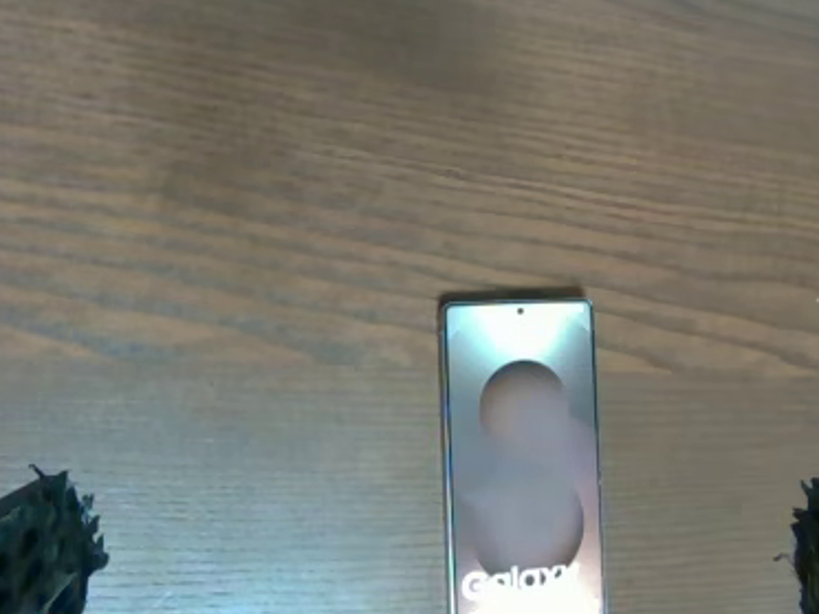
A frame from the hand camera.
How far to go forward till I'm level with the phone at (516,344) in cm?

around 21.5 cm

Do I correct left or right to get aligned with the phone?

right

